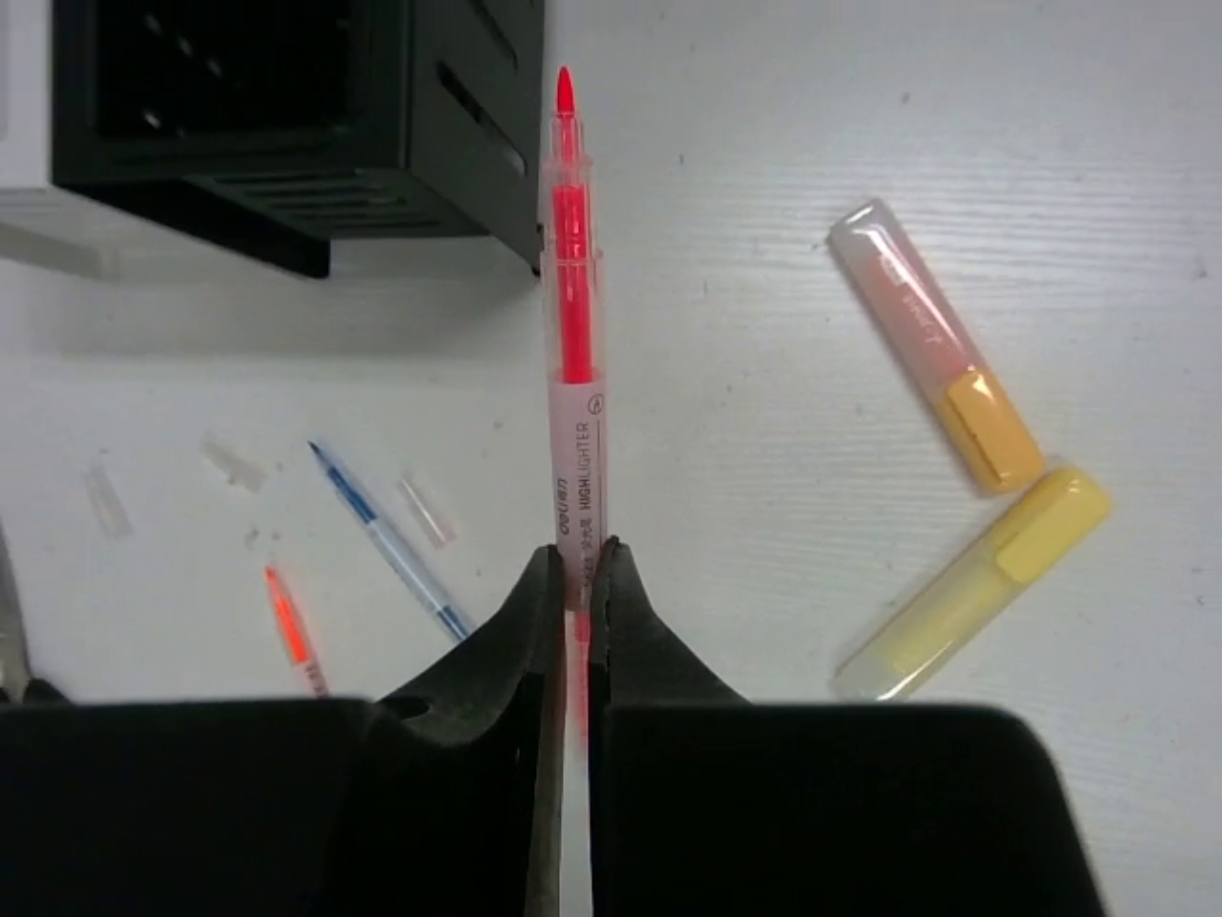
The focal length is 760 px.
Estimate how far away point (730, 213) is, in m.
0.299
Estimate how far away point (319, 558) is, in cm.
33.4
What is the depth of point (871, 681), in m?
0.289
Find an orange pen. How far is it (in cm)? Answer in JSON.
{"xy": [302, 660], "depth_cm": 33.2}
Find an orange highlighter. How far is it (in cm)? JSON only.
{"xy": [913, 314], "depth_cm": 27.8}
